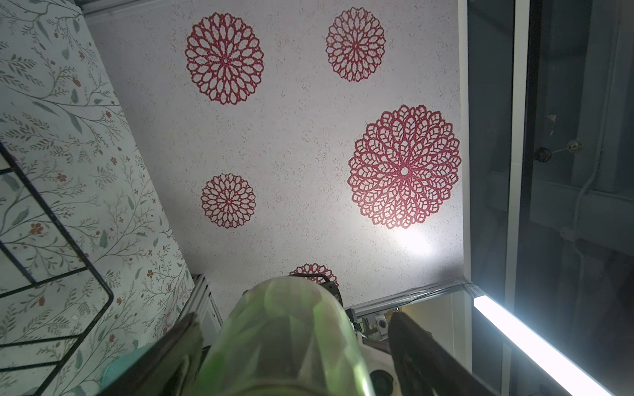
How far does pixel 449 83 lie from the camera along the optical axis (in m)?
0.68

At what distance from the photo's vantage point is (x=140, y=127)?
0.63 m

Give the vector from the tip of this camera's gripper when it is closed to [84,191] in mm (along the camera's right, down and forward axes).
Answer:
(-389, -59, 311)

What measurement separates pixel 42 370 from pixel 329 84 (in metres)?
0.76

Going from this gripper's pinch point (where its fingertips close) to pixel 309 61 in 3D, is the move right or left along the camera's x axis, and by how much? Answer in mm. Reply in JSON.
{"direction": "right", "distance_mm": 33}

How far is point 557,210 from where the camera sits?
1605mm

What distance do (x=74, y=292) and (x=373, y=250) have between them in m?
0.77

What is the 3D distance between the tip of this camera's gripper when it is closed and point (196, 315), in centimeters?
4.5

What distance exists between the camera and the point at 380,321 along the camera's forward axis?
84.0 centimetres

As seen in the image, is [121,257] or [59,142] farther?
[121,257]

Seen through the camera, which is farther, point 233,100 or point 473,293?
point 473,293

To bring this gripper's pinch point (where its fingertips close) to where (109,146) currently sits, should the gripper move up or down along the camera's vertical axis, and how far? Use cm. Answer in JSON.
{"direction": "up", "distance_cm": 15.4}

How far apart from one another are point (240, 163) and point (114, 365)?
493 mm

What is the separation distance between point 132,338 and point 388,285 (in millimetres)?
785

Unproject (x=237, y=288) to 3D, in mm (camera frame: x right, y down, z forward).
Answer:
(-215, 308, 792)

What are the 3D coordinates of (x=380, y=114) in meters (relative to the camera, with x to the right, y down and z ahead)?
(0.253, -0.237, 0.681)

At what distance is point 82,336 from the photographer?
23.2 cm

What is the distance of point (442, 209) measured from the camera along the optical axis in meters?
0.78

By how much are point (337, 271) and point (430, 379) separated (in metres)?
0.78

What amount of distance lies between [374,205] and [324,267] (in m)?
0.27

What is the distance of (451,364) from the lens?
62 millimetres

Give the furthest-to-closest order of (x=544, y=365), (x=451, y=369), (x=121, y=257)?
(x=544, y=365), (x=121, y=257), (x=451, y=369)

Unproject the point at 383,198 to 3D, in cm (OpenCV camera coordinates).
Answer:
(28.8, 0.8, 75.0)

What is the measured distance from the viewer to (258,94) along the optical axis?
2.089 ft

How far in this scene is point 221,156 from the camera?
2.200 feet

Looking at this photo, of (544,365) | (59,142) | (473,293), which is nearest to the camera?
(59,142)

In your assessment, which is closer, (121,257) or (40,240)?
(40,240)
